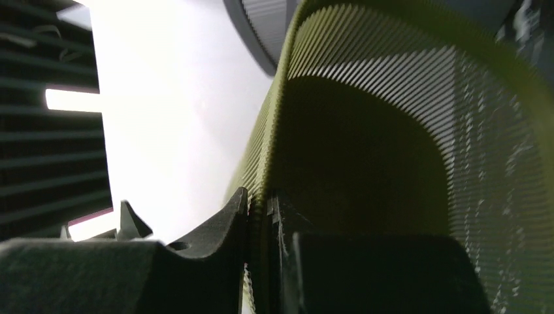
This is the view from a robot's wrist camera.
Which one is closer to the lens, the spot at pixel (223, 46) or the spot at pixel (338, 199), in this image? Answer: spot at pixel (338, 199)
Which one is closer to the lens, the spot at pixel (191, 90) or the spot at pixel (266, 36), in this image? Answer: spot at pixel (266, 36)
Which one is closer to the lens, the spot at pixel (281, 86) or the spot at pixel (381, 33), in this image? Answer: spot at pixel (281, 86)
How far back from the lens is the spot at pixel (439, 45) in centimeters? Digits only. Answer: 21.3
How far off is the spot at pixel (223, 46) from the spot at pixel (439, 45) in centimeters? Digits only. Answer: 58.6
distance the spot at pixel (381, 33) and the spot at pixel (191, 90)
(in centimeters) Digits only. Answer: 62.7
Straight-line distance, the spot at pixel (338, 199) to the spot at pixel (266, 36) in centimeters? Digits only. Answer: 22.1
